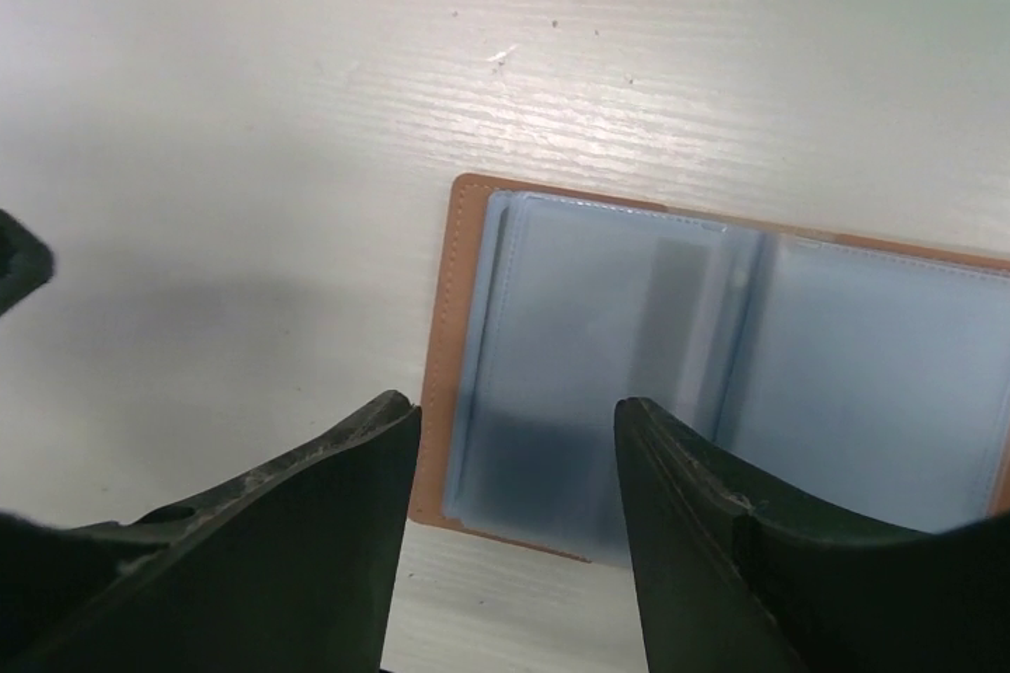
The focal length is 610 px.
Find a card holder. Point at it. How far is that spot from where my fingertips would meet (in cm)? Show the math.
Where the fingertips would meet: at (514, 408), depth ≈ 14.9 cm
Card holder: at (807, 344), depth ≈ 15.5 cm
Forward = object depth - fingertip depth = 15.5 - 14.9 = 0.6 cm
Right of the fingertips ≈ 7.5 cm
Down from the fingertips ≈ -1.6 cm
Distance = sqrt(forward^2 + right^2 + down^2) = sqrt(0.6^2 + 7.5^2 + (-1.6)^2) = 7.7 cm
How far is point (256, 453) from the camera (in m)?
0.200
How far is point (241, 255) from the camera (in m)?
0.191
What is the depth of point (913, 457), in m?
0.154
